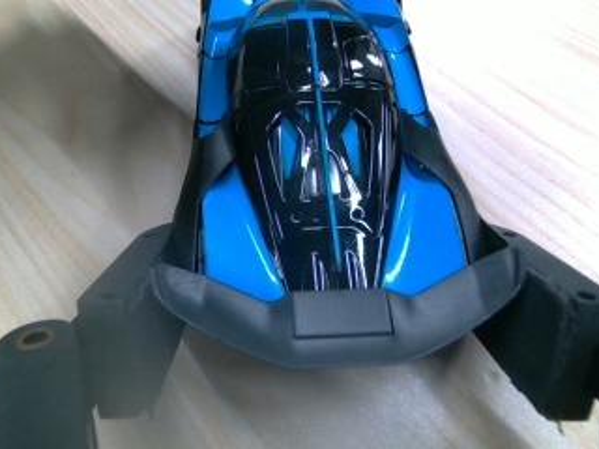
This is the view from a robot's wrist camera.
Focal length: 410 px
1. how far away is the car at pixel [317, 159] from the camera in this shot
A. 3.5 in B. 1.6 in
A.
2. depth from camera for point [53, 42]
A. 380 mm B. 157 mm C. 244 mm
B.
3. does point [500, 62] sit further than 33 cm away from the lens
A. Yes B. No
B.
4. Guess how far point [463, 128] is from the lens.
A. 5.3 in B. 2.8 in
A.
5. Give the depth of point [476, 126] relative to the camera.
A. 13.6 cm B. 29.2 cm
A.
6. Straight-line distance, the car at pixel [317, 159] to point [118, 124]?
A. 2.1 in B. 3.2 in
B.
